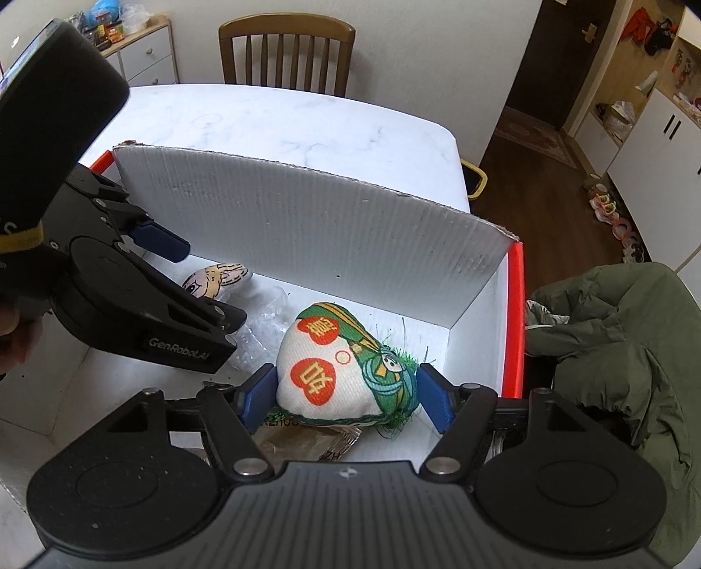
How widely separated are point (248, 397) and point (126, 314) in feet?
0.16

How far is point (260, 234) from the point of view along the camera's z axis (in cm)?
21.6

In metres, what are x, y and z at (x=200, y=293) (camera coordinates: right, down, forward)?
(-0.097, 0.001, 0.201)

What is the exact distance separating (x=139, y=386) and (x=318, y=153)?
297 millimetres

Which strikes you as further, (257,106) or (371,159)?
(257,106)

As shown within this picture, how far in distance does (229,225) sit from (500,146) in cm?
215.5

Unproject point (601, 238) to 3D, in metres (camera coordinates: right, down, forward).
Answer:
(1.523, -0.320, 1.516)

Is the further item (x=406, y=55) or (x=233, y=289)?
(x=406, y=55)

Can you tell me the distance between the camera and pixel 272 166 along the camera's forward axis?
0.551ft

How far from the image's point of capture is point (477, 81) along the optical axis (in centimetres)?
89.0

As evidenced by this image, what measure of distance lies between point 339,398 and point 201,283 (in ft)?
0.44

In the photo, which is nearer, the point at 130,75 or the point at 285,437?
the point at 285,437

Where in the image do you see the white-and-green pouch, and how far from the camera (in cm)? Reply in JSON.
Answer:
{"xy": [333, 368], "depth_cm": 13.1}

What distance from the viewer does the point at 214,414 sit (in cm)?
7.6

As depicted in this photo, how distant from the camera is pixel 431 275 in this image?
0.662 feet

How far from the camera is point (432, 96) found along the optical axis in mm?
983

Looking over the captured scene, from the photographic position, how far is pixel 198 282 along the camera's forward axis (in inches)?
8.20

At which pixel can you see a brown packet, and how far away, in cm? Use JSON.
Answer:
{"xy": [302, 442], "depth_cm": 16.9}

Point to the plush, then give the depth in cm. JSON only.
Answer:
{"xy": [215, 278], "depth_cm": 21.2}

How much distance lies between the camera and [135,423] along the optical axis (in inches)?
2.76
